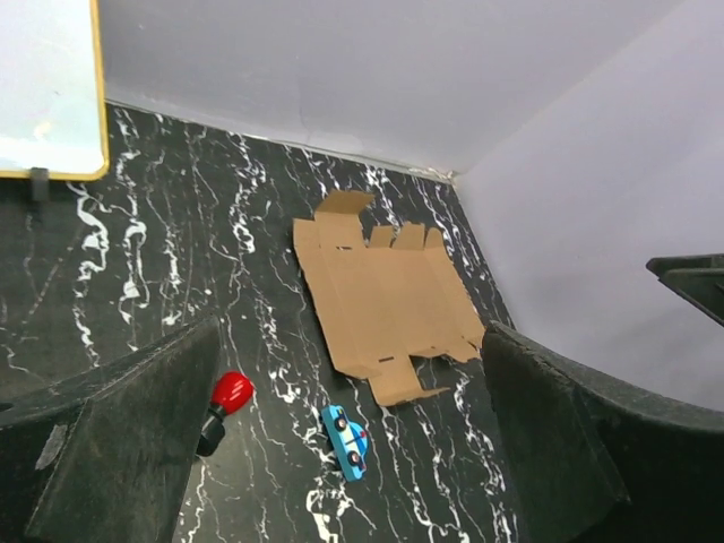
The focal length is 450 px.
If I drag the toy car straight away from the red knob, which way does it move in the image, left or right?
right
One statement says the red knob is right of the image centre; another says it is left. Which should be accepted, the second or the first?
the second
